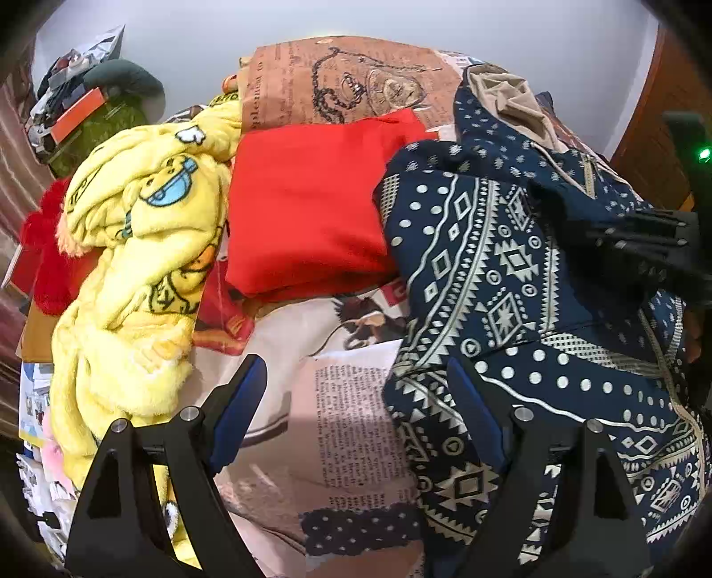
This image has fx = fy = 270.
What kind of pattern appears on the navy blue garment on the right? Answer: White geometric shapes and dots
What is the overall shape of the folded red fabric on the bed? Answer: The folded red fabric is roughly rectangular.
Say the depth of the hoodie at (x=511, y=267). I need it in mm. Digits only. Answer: 179
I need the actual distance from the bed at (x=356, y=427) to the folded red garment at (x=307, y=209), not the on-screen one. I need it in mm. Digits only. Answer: 169
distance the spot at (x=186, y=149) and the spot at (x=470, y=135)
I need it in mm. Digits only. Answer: 345
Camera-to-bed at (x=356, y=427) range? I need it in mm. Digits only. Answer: 149
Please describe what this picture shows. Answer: The picture shows a yellow fleecy fabric item, a folded red fabric item and a patterned navy garment lying on a bed with a printed cover, with dark gripper fingers in the foreground and assorted clutter at the left.
